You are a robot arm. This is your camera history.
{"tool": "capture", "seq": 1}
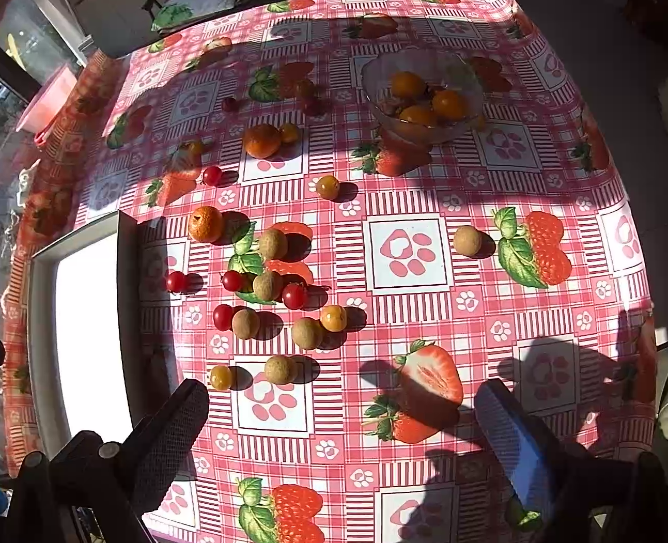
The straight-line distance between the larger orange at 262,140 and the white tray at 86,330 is 30.4 cm.
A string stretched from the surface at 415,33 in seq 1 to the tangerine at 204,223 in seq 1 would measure 38.6 cm.
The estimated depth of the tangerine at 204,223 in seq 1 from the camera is 27.6 cm.
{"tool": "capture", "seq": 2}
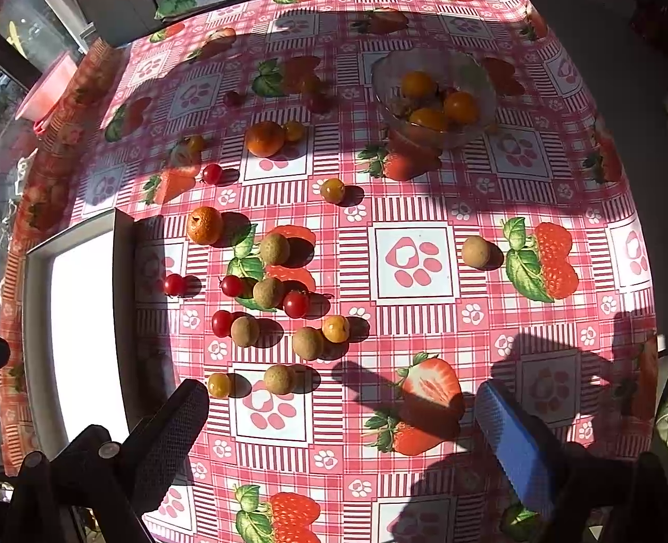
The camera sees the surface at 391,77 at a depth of 28.0 cm.
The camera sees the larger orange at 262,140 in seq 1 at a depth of 29.2 cm.
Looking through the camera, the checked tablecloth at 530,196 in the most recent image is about 26.5 cm away.
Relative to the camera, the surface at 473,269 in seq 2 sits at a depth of 25.7 cm.
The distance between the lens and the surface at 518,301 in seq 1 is 24.9 cm.
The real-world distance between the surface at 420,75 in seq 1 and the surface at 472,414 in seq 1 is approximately 34.4 cm.
